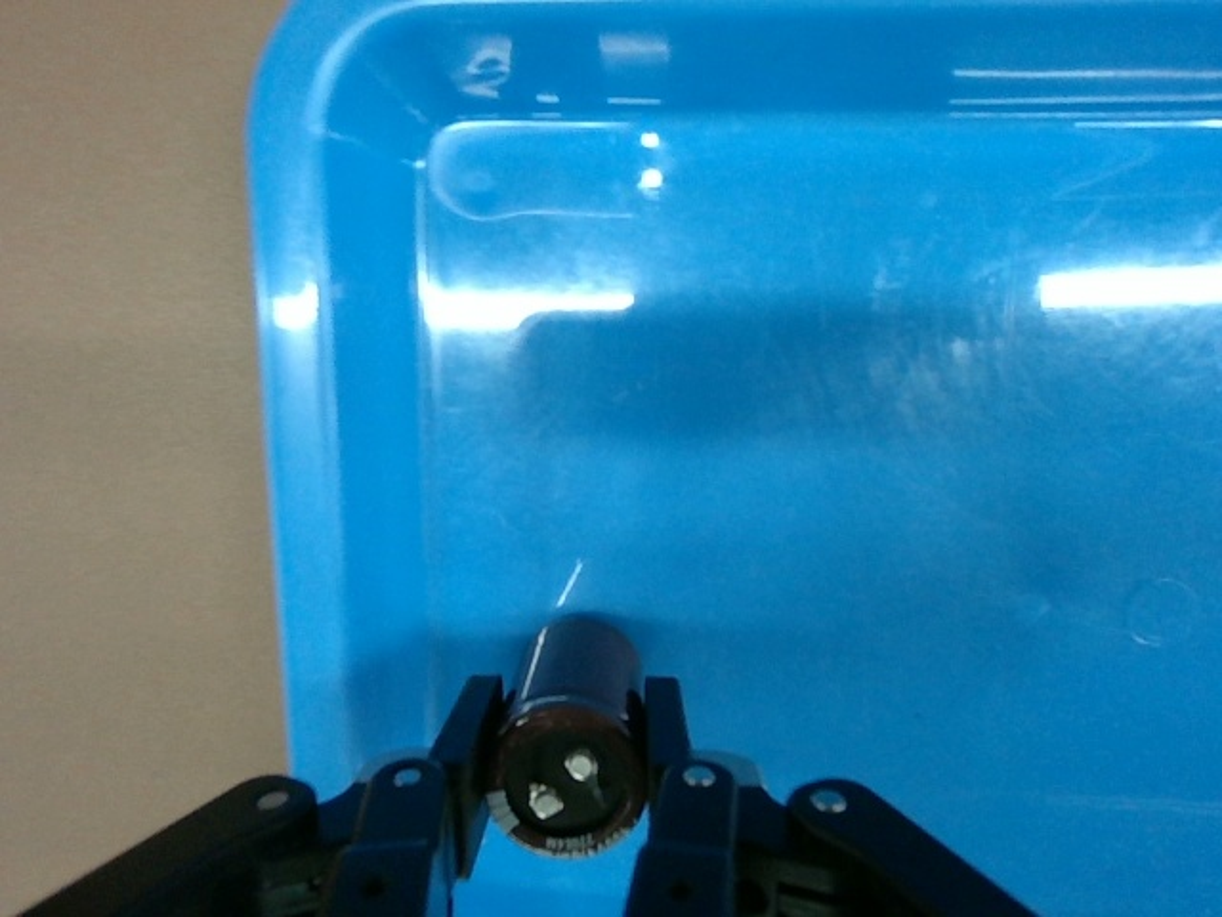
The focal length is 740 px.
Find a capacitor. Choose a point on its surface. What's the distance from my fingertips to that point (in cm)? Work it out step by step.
Where the fingertips would meet: pixel (570, 746), depth: about 16.4 cm
Capacitor: pixel (566, 774), depth: about 13.3 cm
Ahead = object depth - fingertip depth = 13.3 - 16.4 = -3.1 cm
Right of the fingertips: about 0.1 cm
Down from the fingertips: about -0.7 cm
Straight-line distance = sqrt(ahead^2 + right^2 + down^2) = sqrt((-3.1)^2 + 0.1^2 + (-0.7)^2) = 3.2 cm
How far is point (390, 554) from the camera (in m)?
0.166
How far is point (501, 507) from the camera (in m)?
0.176
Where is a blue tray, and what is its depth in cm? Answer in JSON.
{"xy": [778, 335], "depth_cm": 16.6}
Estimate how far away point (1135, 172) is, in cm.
15.6
